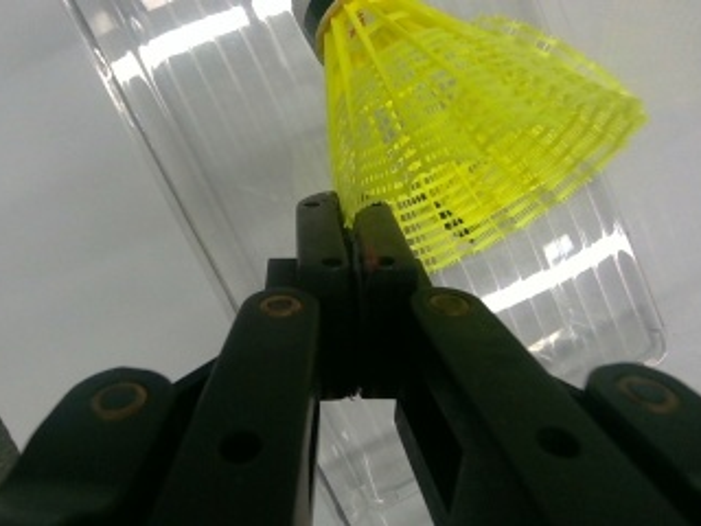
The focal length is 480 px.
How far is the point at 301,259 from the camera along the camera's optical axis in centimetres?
9.0

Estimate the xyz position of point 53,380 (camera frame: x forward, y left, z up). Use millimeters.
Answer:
(181, 119, -47)

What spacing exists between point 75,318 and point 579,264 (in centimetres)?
21.2

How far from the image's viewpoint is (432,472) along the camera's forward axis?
75 millimetres

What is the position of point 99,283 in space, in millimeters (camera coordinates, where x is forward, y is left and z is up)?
(180, 99, -8)

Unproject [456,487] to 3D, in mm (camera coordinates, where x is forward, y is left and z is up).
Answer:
(65, -14, -30)

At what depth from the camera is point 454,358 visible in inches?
2.67

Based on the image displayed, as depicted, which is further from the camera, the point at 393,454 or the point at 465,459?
the point at 393,454

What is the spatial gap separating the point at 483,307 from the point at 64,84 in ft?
0.574

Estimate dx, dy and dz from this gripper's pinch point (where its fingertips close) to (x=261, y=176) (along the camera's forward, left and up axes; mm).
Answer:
(80, 32, 30)

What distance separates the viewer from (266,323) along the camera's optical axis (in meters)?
0.075

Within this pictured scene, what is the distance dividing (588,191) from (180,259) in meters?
0.174

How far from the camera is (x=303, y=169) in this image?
190 mm

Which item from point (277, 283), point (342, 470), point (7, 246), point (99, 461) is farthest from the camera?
point (342, 470)

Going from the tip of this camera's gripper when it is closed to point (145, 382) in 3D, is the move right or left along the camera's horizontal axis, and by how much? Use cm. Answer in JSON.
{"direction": "left", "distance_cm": 2.4}

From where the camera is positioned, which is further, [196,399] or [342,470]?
[342,470]

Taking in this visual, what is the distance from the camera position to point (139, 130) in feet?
0.582

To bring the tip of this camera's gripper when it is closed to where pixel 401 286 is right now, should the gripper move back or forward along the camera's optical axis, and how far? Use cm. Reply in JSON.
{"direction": "back", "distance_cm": 2.0}

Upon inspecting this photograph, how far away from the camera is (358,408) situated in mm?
203

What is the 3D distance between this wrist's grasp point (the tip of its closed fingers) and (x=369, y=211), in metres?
0.012

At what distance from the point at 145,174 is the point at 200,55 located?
0.050m

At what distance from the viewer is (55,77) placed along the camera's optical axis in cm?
17.0

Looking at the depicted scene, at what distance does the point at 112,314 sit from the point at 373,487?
133 mm

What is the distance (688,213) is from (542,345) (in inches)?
3.45

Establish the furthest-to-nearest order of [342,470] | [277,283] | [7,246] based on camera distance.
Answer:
[342,470] > [7,246] > [277,283]

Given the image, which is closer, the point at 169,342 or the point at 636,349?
the point at 169,342

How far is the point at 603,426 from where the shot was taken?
0.207 ft
